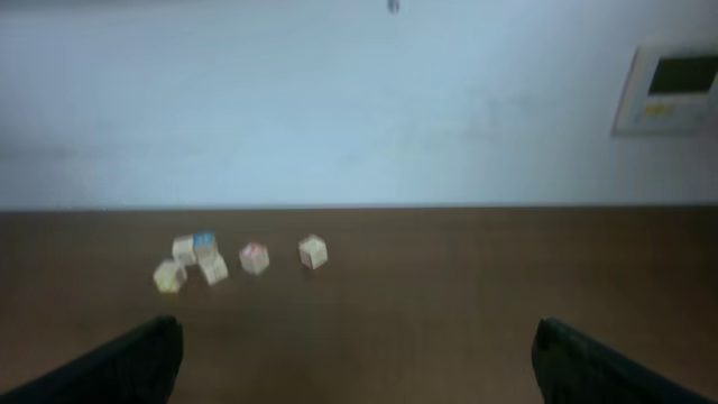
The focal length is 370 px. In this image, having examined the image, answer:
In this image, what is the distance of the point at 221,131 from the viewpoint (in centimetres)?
64.2

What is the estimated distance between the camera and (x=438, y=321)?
1.468ft

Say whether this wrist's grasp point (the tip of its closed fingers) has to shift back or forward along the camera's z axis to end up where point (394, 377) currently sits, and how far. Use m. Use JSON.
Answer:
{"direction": "forward", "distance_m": 0.292}

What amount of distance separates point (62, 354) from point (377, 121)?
53.4cm

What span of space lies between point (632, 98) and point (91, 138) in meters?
0.91

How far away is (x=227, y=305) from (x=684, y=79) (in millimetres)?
706

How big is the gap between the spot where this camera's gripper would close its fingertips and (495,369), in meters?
0.36

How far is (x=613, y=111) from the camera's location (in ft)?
1.80

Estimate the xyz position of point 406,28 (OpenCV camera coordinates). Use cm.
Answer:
(7.3, -24.8, 52.2)

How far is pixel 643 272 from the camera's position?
0.49 metres

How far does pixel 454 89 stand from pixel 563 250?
0.965 ft

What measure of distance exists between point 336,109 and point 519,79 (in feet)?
0.94

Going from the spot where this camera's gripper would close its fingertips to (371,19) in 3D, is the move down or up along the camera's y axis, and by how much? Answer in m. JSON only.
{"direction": "up", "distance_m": 0.295}

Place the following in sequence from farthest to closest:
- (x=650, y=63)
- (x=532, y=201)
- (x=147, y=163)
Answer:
1. (x=147, y=163)
2. (x=532, y=201)
3. (x=650, y=63)

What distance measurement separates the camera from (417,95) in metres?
0.57

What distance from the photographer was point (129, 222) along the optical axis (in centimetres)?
70.3

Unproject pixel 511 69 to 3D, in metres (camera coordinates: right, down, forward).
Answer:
(0.229, -0.194, 0.535)

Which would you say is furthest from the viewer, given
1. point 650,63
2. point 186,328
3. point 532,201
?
point 532,201

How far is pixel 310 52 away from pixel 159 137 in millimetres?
327

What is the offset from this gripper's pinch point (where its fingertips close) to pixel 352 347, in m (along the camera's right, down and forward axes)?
(-0.003, 0.136, 0.329)

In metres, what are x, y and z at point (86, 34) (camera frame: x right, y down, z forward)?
(-0.430, -0.266, 0.576)

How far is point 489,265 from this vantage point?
528 mm

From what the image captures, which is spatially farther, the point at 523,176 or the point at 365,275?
the point at 523,176

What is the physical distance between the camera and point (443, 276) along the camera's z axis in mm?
514

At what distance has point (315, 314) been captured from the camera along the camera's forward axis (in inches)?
18.54

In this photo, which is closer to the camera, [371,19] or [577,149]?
[371,19]
